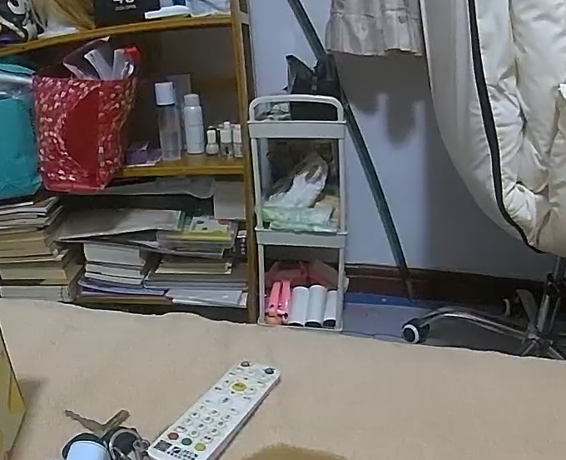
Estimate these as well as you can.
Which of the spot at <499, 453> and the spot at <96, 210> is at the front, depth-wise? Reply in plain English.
When the spot at <499, 453> and the spot at <96, 210> are compared by distance to the camera, the closer is the spot at <499, 453>.
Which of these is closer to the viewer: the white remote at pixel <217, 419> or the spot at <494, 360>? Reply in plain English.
From the camera's viewpoint, the closer of the white remote at pixel <217, 419> and the spot at <494, 360> is the white remote at pixel <217, 419>.
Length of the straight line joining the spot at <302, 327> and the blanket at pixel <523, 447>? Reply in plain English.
Between the spot at <302, 327> and the blanket at pixel <523, 447>, the distance is 81.2 cm.
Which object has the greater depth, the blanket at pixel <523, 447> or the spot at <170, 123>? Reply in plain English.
Ranking the blanket at pixel <523, 447> and the spot at <170, 123> by depth, the farther comes out as the spot at <170, 123>.
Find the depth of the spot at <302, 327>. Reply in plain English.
The scene depth at the spot at <302, 327> is 114.9 cm.
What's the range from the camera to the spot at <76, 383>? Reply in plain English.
The spot at <76, 383> has a depth from the camera of 40.6 cm.
